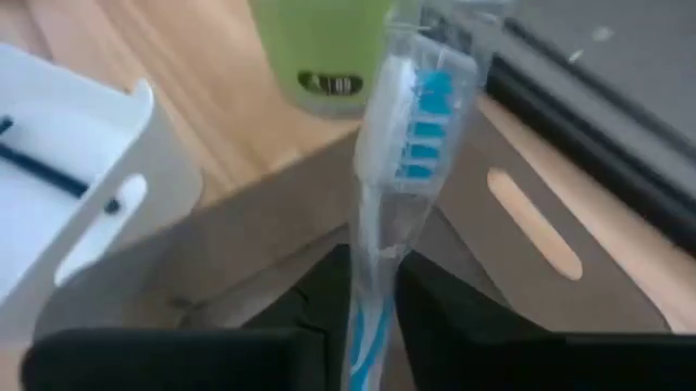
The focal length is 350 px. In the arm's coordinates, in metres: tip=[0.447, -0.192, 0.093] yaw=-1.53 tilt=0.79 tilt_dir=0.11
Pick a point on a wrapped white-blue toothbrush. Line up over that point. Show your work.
Wrapped white-blue toothbrush: pixel (401, 120)
Going straight down, the gripper lands at: (376, 301)
Offset right in the image ≈ 0.006 m
Offset up in the image ≈ 0.025 m
Image right, in the arm's axes = (cos(yaw), sin(yaw)) = (cos(-1.53), sin(-1.53)) = (0.041, -0.999)
Image up, in the arm's axes = (-sin(yaw), cos(yaw)) = (0.999, 0.041)
Move = offset right × image right + offset up × image up = 0.006 × (0.041, -0.999) + 0.025 × (0.999, 0.041) = (0.025, -0.005) m
Goal = tip + move = (0.447, -0.192) + (0.025, -0.005) = (0.472, -0.197) m
Distance to move = √(0.025² + (-0.005)²) = 0.025 m
Lined up already (within 0.02 m)? 0.025 ≥ 0.02, so no
